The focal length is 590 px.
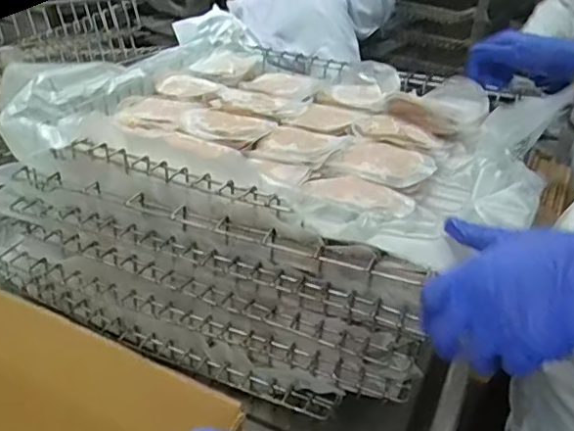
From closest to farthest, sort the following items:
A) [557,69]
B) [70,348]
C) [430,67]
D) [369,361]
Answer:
[70,348]
[369,361]
[557,69]
[430,67]

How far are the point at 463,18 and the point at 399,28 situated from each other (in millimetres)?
519

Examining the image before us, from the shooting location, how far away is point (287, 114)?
0.765 m

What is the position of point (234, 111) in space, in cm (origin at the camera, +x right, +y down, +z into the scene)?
(-6.7, -13.1, 74.1)

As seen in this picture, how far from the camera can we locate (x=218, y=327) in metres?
0.654

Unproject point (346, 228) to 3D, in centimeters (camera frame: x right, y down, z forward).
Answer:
(4.9, 1.1, 48.7)

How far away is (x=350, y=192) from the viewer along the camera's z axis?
1.891 feet

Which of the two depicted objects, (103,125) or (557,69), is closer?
(103,125)

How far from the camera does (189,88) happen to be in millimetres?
794

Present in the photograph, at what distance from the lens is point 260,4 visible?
5.880ft

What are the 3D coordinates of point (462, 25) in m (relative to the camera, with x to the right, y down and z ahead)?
(0.622, -0.674, 2.126)

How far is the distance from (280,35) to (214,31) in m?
0.202

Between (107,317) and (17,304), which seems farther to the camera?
(107,317)

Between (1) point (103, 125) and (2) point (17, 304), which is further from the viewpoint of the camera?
(1) point (103, 125)

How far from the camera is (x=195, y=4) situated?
267.2 cm

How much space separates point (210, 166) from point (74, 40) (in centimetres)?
91.3

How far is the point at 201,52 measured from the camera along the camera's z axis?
915 mm

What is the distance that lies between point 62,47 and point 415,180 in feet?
3.264

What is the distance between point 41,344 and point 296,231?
0.244 meters

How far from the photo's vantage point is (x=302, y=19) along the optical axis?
178.4 cm

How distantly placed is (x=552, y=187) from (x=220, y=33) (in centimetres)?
102.8

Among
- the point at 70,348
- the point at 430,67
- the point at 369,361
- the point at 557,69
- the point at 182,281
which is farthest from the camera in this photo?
the point at 430,67

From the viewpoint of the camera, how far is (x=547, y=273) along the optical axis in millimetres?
365
